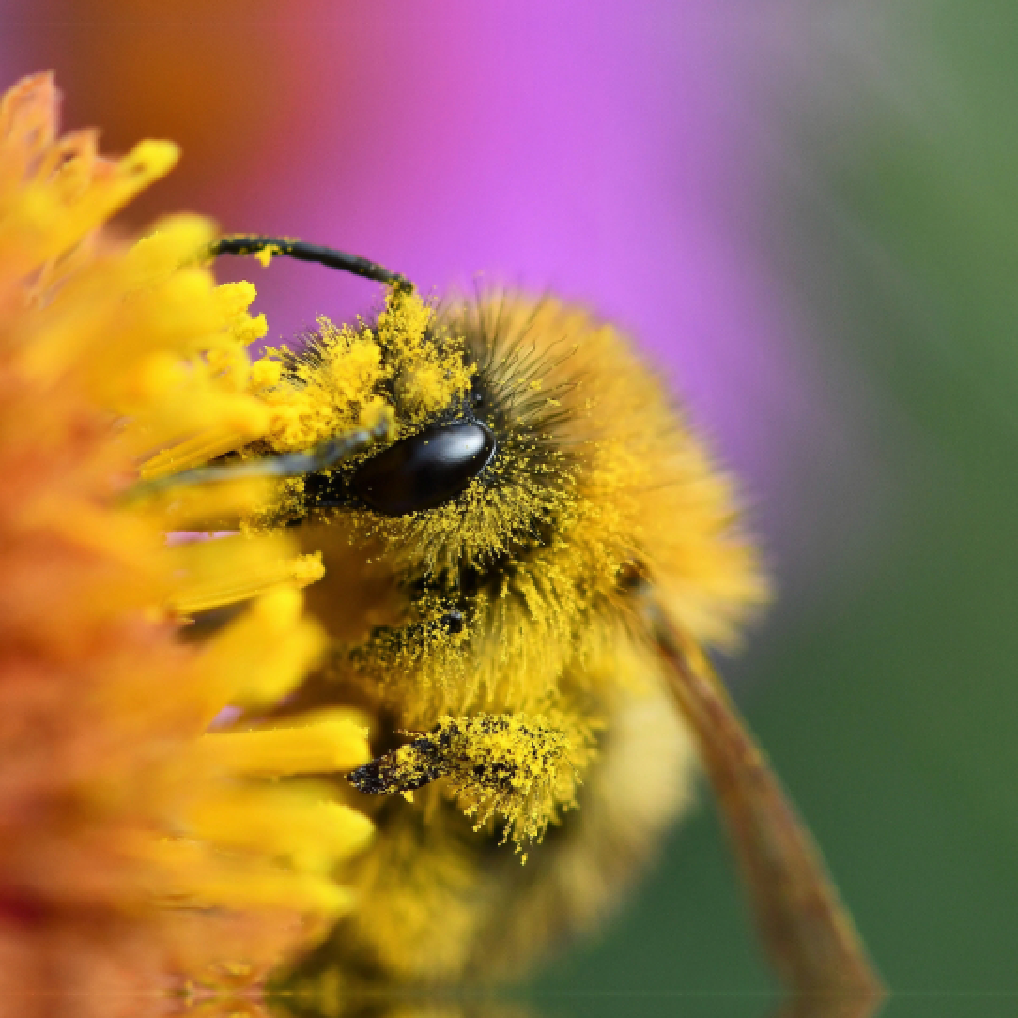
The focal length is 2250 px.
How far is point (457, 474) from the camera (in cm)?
3.1
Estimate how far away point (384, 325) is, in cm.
3.2
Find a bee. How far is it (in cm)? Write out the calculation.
Position in the image: (521, 630)
Endpoints: (374, 263), (791, 985)
Size in the image = √((791 − 374)² + (985 − 263)²) = 834 px
True size ≈ 1.2 cm
Distance = focal length × true size / size in the image = 2250 × 1.2 / 834 = 3.2 cm
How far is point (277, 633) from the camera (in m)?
0.028
